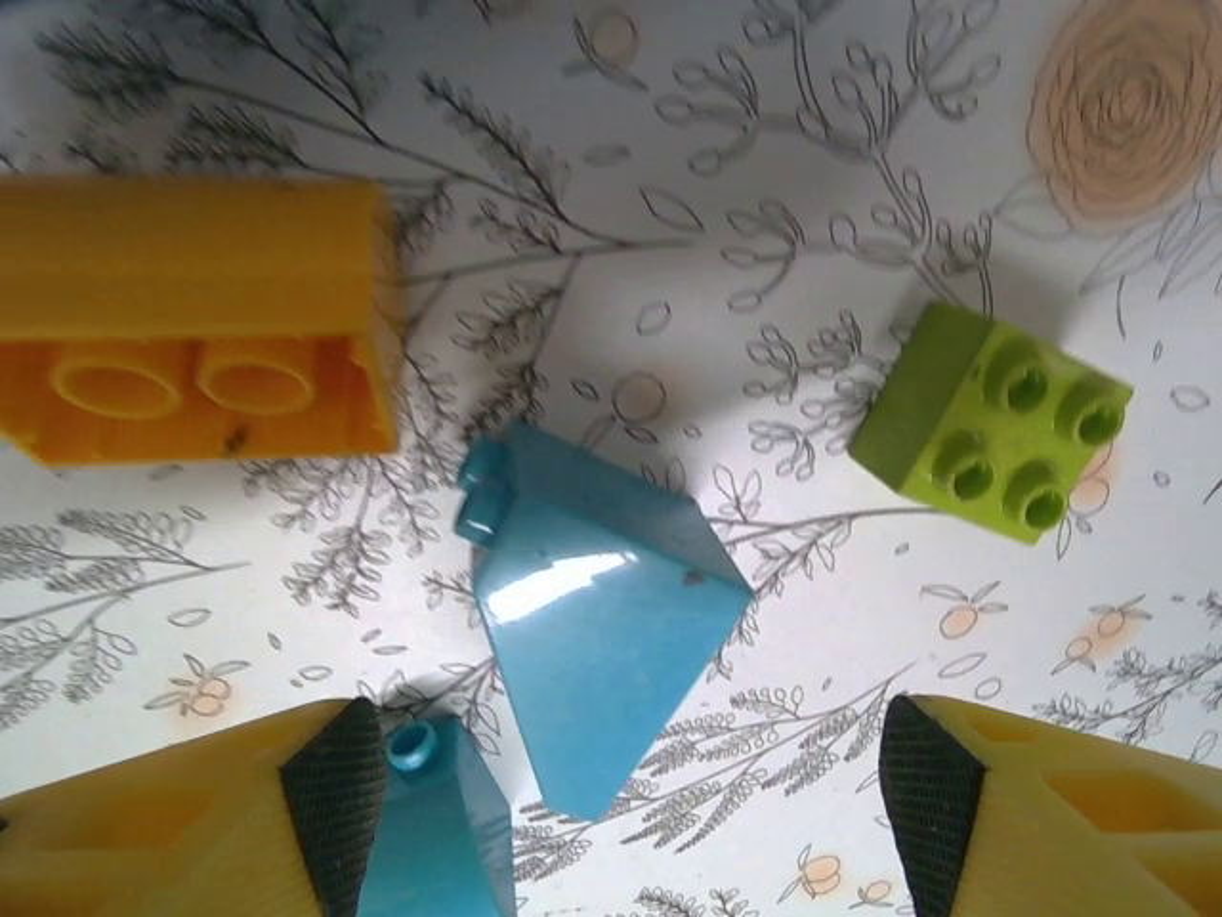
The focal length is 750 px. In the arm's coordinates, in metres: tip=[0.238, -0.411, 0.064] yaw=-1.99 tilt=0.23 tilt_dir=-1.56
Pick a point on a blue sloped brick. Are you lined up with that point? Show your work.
Blue sloped brick: pixel (602, 660)
Where the gripper would land: (608, 661)
Error right in the picture ≈ -0.001 m
Error up in the picture ≈ 0.000 m
Picture right, in the arm's axes = (cos(yaw), sin(yaw)) = (cos(-1.99), sin(-1.99)) = (-0.407, -0.913)
Picture up, in the arm's axes = (-sin(yaw), cos(yaw)) = (0.913, -0.407)
Move = error right × picture right + error up × picture up = -0.001 × (-0.407, -0.913) + 0.000 × (0.913, -0.407) = (0.000, 0.001) m
New position = tip + move = (0.238, -0.411) + (0.000, 0.001) = (0.238, -0.410) m
Distance to move = √(0.000² + 0.001²) = 0.001 m
Lined up (within 0.02 m)? 0.001 < 0.02, so yes
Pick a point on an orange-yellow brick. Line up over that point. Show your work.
Orange-yellow brick: pixel (191, 316)
Where the gripper would land: (608, 661)
Error right in the picture ≈ -0.044 m
Error up in the picture ≈ 0.053 m
Picture right, in the arm's axes = (cos(yaw), sin(yaw)) = (cos(-1.99), sin(-1.99)) = (-0.407, -0.913)
Picture up, in the arm's axes = (-sin(yaw), cos(yaw)) = (0.913, -0.407)
Move = error right × picture right + error up × picture up = -0.044 × (-0.407, -0.913) + 0.053 × (0.913, -0.407) = (0.066, 0.019) m
New position = tip + move = (0.238, -0.411) + (0.066, 0.019) = (0.304, -0.392) m
Distance to move = √(0.066² + 0.019²) = 0.069 m
Lined up before moving (within 0.02 m)? 0.069 ≥ 0.02, so no
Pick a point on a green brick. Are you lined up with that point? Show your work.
Green brick: pixel (990, 425)
Where the gripper would land: (608, 661)
Error right in the picture ≈ 0.066 m
Error up in the picture ≈ 0.027 m
Picture right, in the arm's axes = (cos(yaw), sin(yaw)) = (cos(-1.99), sin(-1.99)) = (-0.407, -0.913)
Picture up, in the arm's axes = (-sin(yaw), cos(yaw)) = (0.913, -0.407)
Move = error right × picture right + error up × picture up = 0.066 × (-0.407, -0.913) + 0.027 × (0.913, -0.407) = (-0.002, -0.071) m
New position = tip + move = (0.238, -0.411) + (-0.002, -0.071) = (0.236, -0.482) m
Distance to move = √((-0.002)² + (-0.071)²) = 0.071 m
Lined up (within 0.02 m)? 0.071 ≥ 0.02, so no
